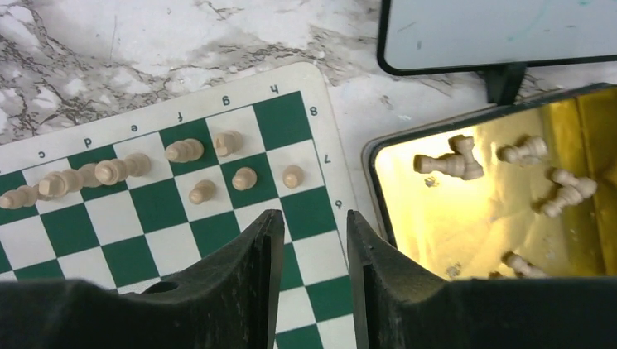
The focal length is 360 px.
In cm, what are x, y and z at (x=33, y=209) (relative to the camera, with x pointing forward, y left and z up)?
(28.9, 21.4, -2.7)

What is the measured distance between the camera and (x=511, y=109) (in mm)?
219

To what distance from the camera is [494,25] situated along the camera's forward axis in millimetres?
210

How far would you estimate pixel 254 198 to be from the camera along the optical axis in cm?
28.3

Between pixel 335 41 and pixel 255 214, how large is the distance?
0.145 m

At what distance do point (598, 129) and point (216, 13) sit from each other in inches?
11.40

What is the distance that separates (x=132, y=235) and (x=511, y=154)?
0.297 metres

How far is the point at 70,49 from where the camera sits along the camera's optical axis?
0.889 feet

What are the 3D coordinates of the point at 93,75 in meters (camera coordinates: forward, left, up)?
(0.273, 0.159, 0.074)

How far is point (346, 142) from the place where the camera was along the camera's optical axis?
0.275m

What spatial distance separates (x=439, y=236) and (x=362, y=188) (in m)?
0.073

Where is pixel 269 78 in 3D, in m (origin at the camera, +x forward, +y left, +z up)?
(0.268, 0.029, 0.071)

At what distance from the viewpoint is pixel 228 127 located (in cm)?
27.5

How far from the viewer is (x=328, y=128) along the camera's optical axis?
272 millimetres

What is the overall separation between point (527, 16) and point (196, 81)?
0.225 metres

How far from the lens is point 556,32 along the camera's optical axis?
0.216m

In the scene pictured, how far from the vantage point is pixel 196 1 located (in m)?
0.263

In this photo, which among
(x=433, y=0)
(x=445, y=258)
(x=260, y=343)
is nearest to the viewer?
(x=260, y=343)

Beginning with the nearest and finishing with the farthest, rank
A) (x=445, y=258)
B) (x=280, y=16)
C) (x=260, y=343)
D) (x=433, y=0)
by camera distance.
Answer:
1. (x=260, y=343)
2. (x=433, y=0)
3. (x=280, y=16)
4. (x=445, y=258)

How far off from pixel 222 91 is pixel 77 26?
0.115 metres

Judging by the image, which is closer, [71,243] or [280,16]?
[280,16]

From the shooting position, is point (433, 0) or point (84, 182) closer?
point (433, 0)

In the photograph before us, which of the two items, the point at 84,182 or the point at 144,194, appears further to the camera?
the point at 144,194
